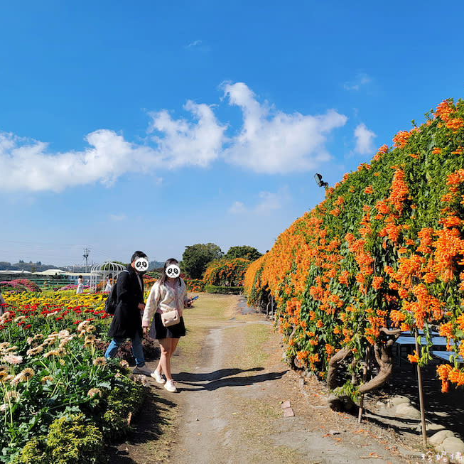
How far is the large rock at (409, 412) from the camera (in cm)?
471.9
